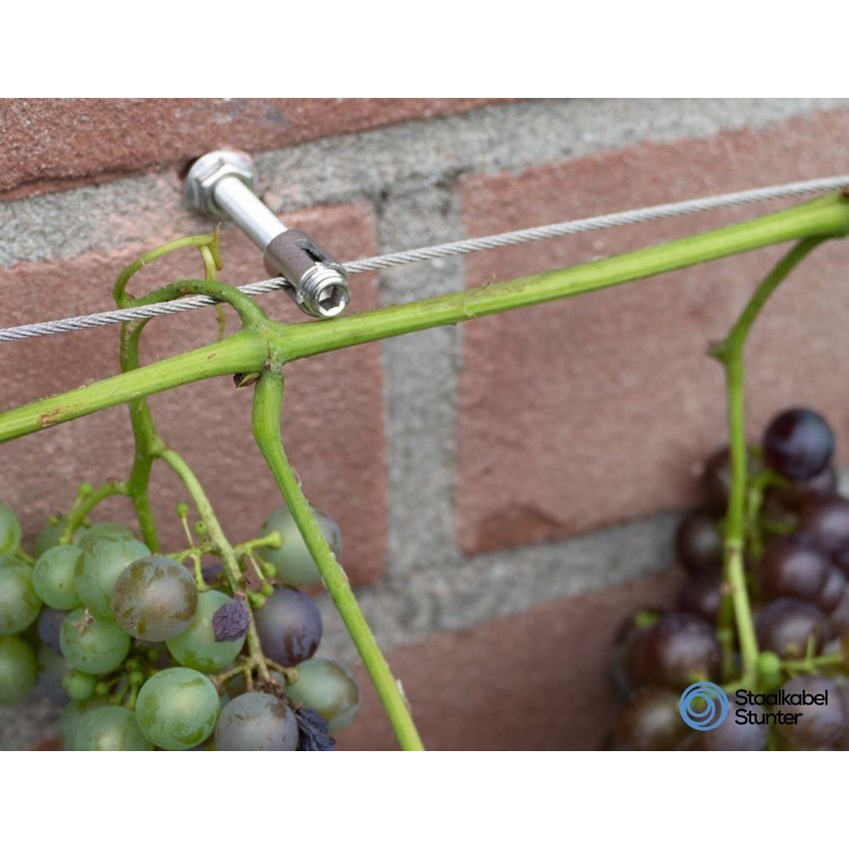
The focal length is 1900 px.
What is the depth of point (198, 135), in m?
0.343
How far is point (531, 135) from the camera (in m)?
0.374
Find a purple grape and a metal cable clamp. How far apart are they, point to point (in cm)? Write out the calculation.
Purple grape: pixel (677, 651), depth: about 37.7 cm
Metal cable clamp: pixel (269, 233), depth: about 32.1 cm
Gap in the image plane: about 10.9 cm
Depth gap = 37.7 - 32.1 = 5.6 cm
Distance = sqrt(gap in the image plane^2 + depth gap^2) = sqrt(10.9^2 + 5.6^2) = 12.3 cm
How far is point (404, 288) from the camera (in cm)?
37.3
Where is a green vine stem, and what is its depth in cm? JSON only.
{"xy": [738, 465], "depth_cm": 38.0}
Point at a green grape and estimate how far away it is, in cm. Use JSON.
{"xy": [154, 598], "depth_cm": 29.5}
